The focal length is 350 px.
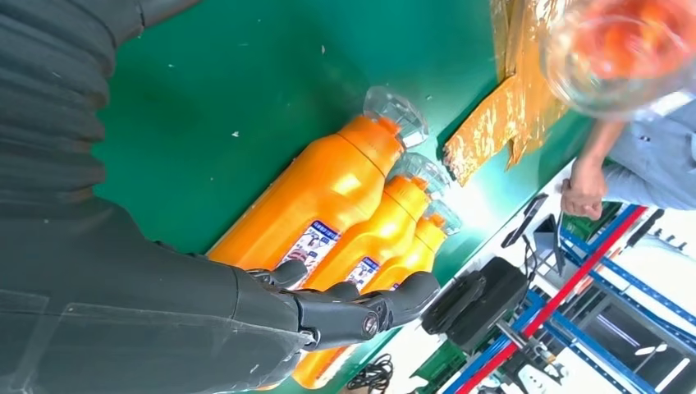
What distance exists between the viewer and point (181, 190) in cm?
27.1

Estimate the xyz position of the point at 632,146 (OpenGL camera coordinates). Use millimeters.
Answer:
(717, 137, -879)

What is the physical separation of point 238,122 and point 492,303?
34.27 inches

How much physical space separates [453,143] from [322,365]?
33.3 cm

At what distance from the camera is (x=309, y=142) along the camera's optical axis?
0.322 metres

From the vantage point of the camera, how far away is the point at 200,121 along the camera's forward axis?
0.248 meters

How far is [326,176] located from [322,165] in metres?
0.010

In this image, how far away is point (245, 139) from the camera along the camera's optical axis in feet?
0.916

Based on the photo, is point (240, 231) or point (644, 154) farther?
point (644, 154)

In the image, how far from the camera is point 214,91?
0.794 feet

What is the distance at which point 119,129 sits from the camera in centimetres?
22.0

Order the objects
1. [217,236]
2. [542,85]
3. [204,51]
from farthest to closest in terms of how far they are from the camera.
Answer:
[542,85]
[217,236]
[204,51]

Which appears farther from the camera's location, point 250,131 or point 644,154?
point 644,154

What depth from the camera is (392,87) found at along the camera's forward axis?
344 millimetres

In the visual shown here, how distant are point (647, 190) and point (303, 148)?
3.251ft

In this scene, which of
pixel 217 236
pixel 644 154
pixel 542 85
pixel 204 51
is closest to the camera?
pixel 204 51

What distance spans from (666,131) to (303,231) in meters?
0.952

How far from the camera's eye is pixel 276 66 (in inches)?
10.17

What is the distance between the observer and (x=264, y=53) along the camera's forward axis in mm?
248

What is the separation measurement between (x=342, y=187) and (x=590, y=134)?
2.542 ft

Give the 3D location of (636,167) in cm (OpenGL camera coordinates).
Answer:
(73.7, 8.7, -88.9)

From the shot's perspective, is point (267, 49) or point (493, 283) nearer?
point (267, 49)

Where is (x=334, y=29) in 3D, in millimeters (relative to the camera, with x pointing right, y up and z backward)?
(-10, 131, -268)
